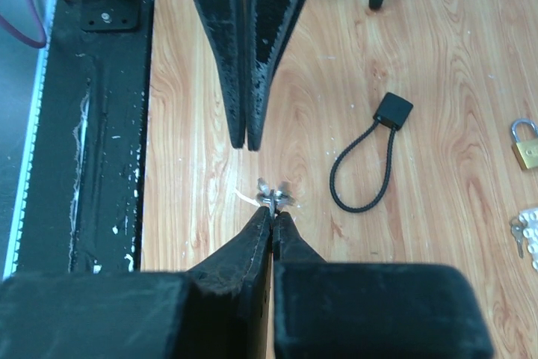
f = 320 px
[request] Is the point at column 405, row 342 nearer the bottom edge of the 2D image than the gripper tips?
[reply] Yes.
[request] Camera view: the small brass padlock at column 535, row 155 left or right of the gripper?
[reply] The small brass padlock at column 535, row 155? right.
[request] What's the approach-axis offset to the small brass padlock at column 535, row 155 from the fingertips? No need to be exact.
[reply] About 0.16 metres.
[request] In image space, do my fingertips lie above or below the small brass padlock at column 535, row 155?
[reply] The fingertips appear below the small brass padlock at column 535, row 155 in the picture.
